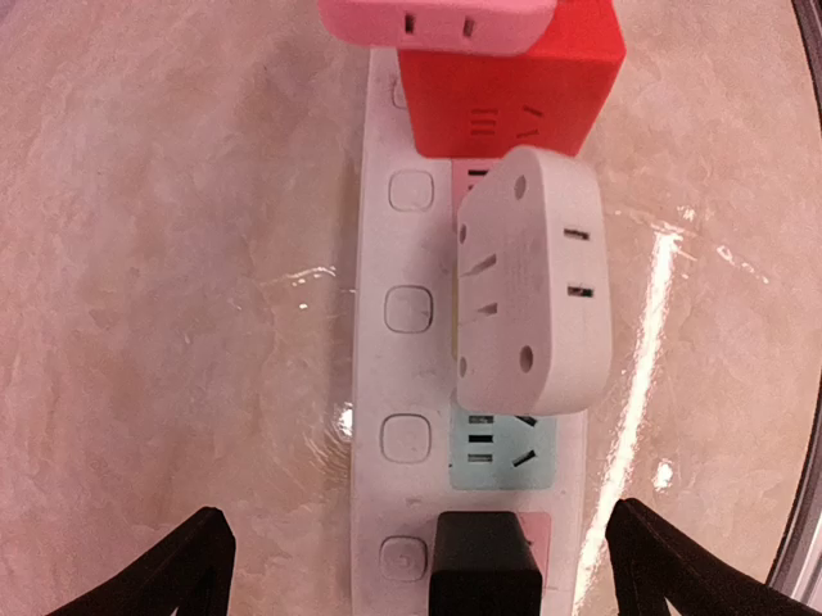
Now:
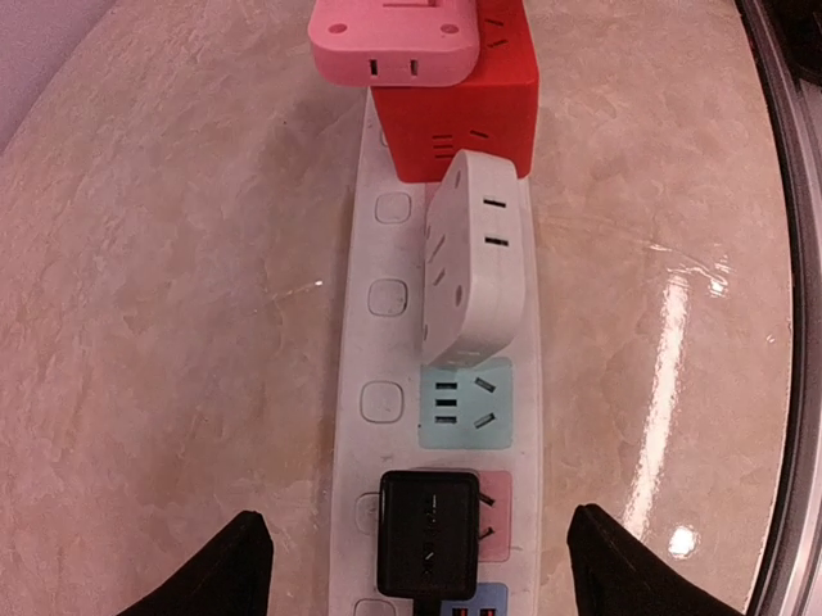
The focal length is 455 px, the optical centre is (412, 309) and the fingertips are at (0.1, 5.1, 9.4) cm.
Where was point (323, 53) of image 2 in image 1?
[336, 3]
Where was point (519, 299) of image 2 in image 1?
[605, 365]
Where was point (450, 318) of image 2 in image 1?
[510, 379]
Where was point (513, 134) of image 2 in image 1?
[577, 114]
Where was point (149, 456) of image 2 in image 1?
[135, 473]
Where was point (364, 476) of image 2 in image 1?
[387, 520]
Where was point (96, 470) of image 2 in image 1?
[79, 485]
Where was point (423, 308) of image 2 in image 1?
[455, 331]
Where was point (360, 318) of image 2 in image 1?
[375, 335]
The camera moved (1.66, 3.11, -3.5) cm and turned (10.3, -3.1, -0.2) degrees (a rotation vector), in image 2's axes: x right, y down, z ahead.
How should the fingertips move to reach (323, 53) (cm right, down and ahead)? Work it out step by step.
Match in image 1: (336, 3)
Lens distortion: significant, but it mostly cancels in the depth
Without the rotation = (336, 3) rotated by (-10.3, 3.1, 0.2) degrees = (368, 111)
Disparity in y = 111 - 53 = 58 px
Pixels from centre = 111 - 309 = -198 px
Depth = (focal length * move down - pixels from centre * move ahead) / disparity = (455 * 3.11 - (-198) * (-3.5)) / 58 = (1415.05 - 693) / 58 = 722.05 / 58 = 12.4 cm
Right of the camera ≈ -2.8 cm
Down from the camera ≈ -7.9 cm
From the fingertips = (right, down, depth) - fingertips = (-2.8, -7.9, 12.4) - (0.1, 5.1, 9.4) = (-2.9, -13.0, 3.0) cm
Between the fingers? no
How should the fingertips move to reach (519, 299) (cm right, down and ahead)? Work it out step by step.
Match in image 1: (605, 365)
Lens distortion: small
Without the rotation = (605, 365) rotated by (-10.3, 3.1, 0.2) degrees = (643, 454)
Disparity in y = 454 - 299 = 155 px
Pixels from centre = 454 - 309 = 145 px
Depth = (focal length * move down - pixels from centre * move ahead) / disparity = (455 * 3.11 - 145 * (-3.5)) / 155 = (1415.05 - (-507.5)) / 155 = 1922.55 / 155 = 12.4 cm
Right of the camera = (x - centre x) * depth / focal length = (519 - 412) * 12.4 / 455 = 2.9 cm
Down from the camera = (y - centre y) * depth / focal length = (299 - 309) * 12.4 / 455 = -0.3 cm
From the fingertips = (right, down, depth) - fingertips = (2.9, -0.3, 12.4) - (0.1, 5.1, 9.4) = (2.8, -5.4, 3.0) cm
Between the fingers? no
